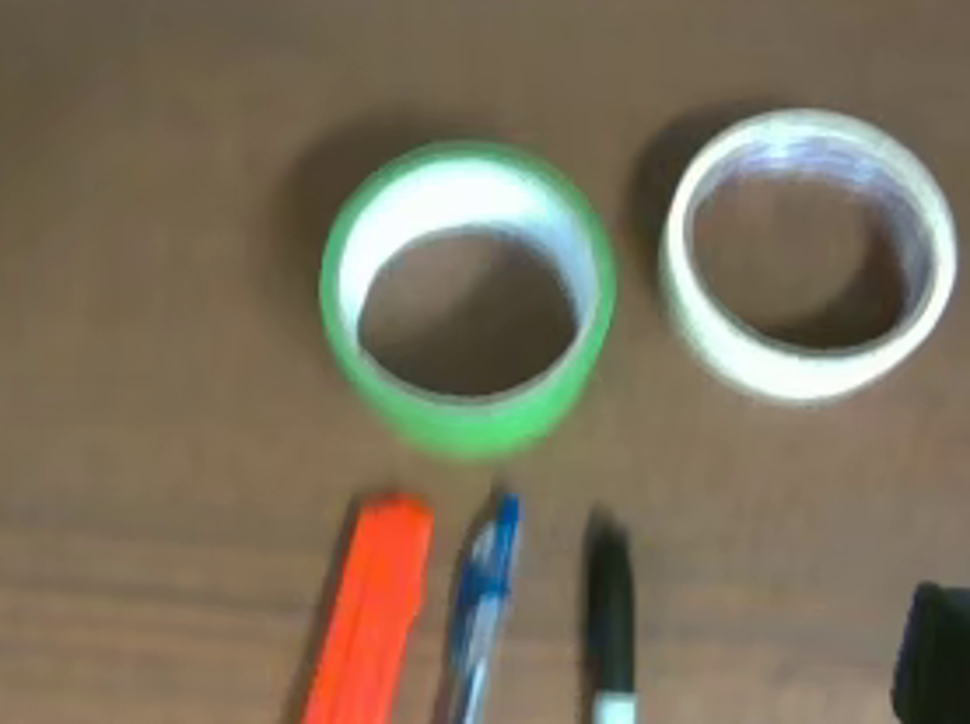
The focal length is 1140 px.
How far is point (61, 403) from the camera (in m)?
0.399
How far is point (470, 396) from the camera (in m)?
0.387
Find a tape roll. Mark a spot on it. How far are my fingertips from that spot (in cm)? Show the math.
Where the fingertips would meet: at (365, 641), depth ≈ 9.5 cm
Tape roll: at (467, 187), depth ≈ 37.7 cm
Forward = object depth - fingertip depth = 37.7 - 9.5 = 28.2 cm
Right of the fingertips ≈ 3.3 cm
Down from the fingertips ≈ -4.7 cm
Distance = sqrt(forward^2 + right^2 + down^2) = sqrt(28.2^2 + 3.3^2 + (-4.7)^2) = 28.8 cm
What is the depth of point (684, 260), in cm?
37.1
